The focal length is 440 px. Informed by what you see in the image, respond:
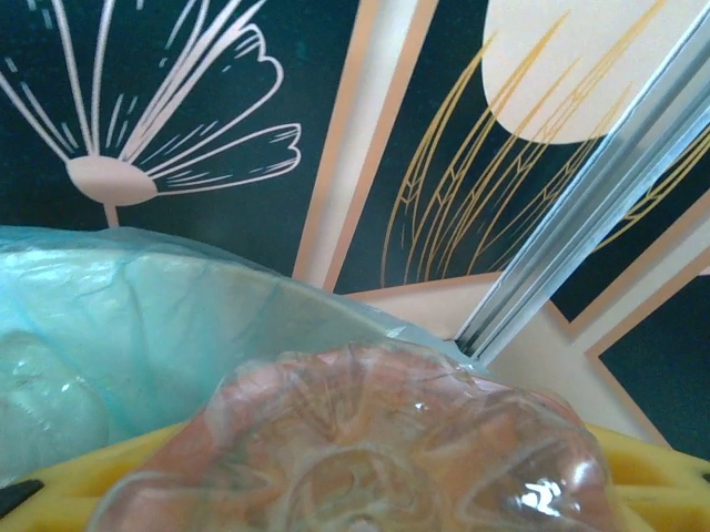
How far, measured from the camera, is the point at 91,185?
0.737 ft

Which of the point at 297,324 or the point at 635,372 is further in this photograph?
the point at 635,372

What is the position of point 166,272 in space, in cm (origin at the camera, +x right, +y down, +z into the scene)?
(-6.1, 0.0, 14.1)

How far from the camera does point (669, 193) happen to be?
36.1cm

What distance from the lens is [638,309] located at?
15.61 inches

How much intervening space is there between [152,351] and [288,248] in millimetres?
171

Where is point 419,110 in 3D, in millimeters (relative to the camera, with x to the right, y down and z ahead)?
(40, -99, 270)

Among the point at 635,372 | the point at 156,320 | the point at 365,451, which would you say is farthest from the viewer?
the point at 635,372

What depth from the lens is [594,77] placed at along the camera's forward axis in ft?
1.00

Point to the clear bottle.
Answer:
[366,444]

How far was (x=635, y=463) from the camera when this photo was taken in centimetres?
6.5

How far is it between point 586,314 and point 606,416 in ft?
0.33

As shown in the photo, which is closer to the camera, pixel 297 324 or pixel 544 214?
pixel 297 324

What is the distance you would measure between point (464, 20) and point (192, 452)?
247 mm

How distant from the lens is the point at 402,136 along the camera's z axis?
28.1 centimetres

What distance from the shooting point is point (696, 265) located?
1.155 ft

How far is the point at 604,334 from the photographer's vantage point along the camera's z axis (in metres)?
0.43

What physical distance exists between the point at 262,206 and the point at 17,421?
0.17 meters
